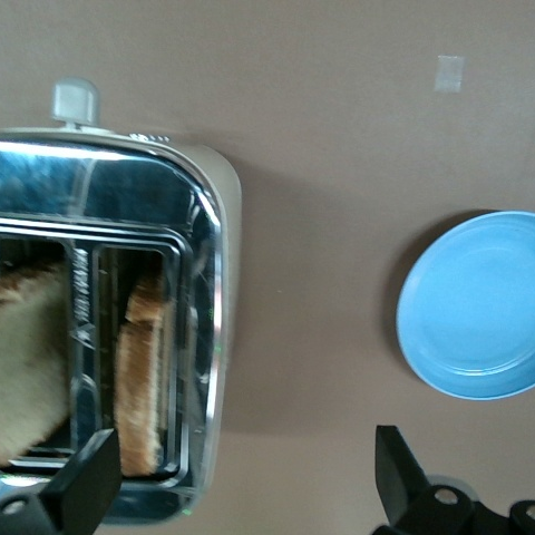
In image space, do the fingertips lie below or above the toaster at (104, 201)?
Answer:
below
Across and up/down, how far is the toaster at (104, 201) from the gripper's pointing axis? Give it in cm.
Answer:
left: 7.9, then up: 9.3
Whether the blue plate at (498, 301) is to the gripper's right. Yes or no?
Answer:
yes
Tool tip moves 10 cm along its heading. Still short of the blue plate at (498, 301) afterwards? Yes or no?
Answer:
yes
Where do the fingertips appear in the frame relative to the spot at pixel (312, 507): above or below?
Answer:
above
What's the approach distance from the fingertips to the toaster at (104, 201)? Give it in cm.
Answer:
6.5
